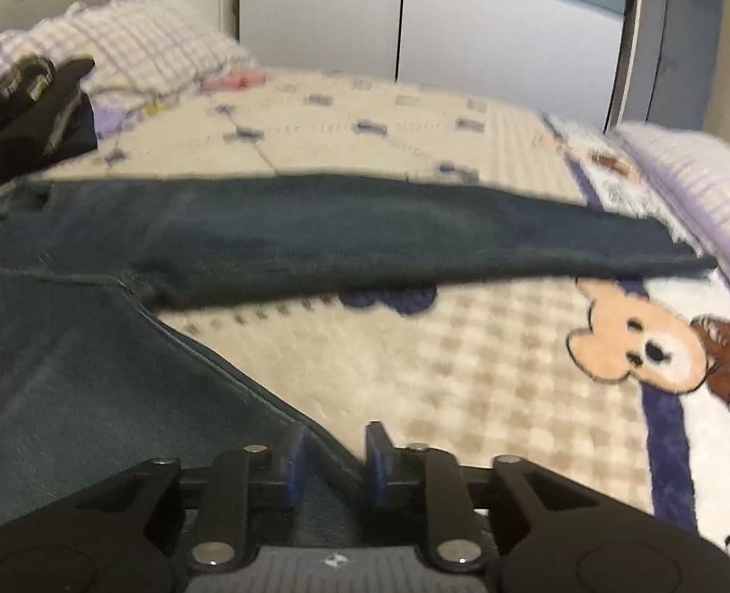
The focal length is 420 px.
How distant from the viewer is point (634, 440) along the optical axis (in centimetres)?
18.7

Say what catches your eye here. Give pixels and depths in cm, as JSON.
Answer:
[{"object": "checked pillows", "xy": [133, 46], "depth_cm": 71.0}, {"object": "bear-print blanket", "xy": [650, 353], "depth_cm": 24.4}, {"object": "black bag", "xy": [15, 117], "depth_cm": 41.5}]

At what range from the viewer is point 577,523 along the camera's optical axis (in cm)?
5.7

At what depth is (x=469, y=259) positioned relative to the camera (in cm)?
29.5

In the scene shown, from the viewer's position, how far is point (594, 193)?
0.514 metres

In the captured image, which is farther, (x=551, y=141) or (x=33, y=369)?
(x=551, y=141)

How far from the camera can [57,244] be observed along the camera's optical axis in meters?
0.262

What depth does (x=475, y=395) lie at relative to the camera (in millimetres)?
213

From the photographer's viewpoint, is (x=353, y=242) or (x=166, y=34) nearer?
(x=353, y=242)

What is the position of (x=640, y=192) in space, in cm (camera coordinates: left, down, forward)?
(-45.5, -18.0, 56.5)

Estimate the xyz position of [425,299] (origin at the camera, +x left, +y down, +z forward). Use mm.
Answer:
(-40, 1, 277)

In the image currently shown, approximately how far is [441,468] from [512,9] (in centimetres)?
171.4

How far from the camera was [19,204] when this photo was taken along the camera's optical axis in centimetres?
31.8

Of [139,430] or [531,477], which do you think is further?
[139,430]

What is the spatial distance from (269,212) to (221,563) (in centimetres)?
31.5

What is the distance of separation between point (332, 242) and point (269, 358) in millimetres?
112

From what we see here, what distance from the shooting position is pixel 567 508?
6.9 cm

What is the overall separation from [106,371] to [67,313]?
6.0 cm
